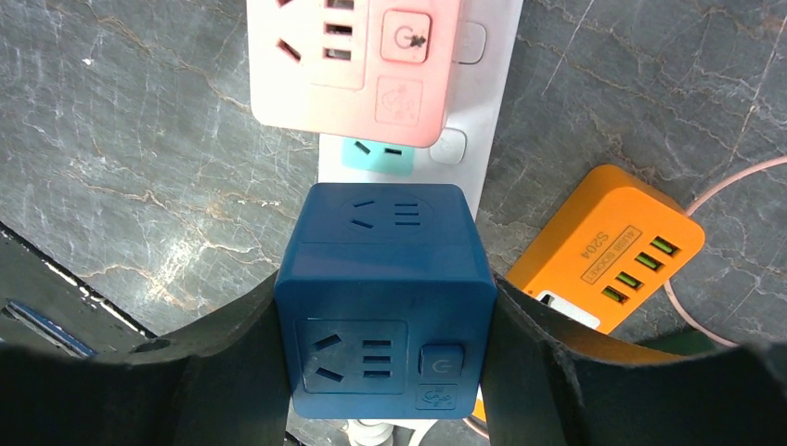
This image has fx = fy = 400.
**Name the side of the orange USB charger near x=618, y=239 where the white power strip is, left or right.
A) right
B) left**
B

**For which would a laser rangefinder at the camera measure a longer light flight time: the blue cube plug or the orange USB charger?
A) the orange USB charger
B) the blue cube plug**
A

**Would pushing the blue cube plug to the left, as seen from the camera, move it toward the orange USB charger?
A) no
B) yes**
A

**Applying a synthetic depth-of-field filter focused right near the lens, which would lose less detail, the white power strip or the blue cube plug?
A) the white power strip
B) the blue cube plug**
B

